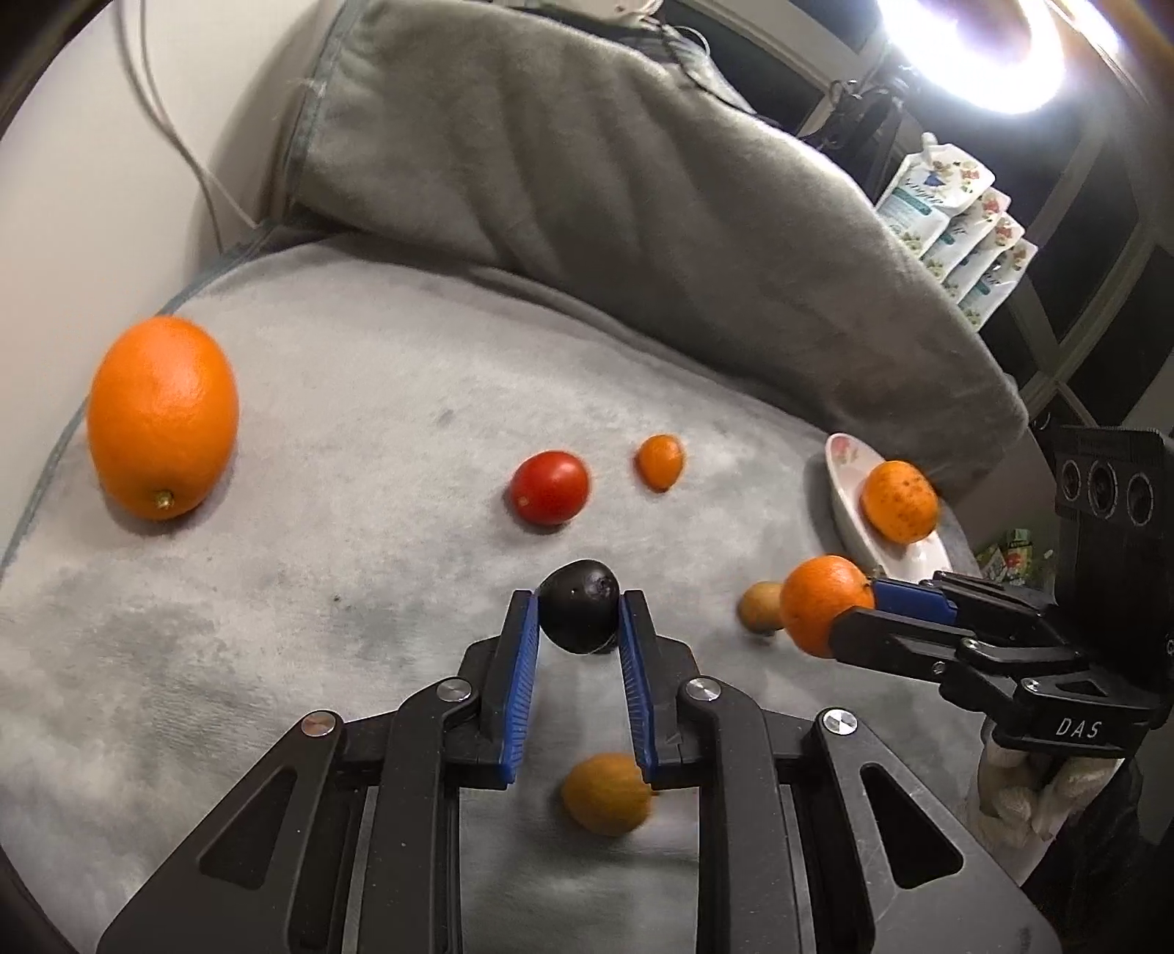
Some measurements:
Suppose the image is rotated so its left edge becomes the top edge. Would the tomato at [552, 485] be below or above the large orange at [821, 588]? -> above
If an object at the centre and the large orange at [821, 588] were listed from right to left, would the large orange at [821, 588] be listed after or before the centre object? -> before
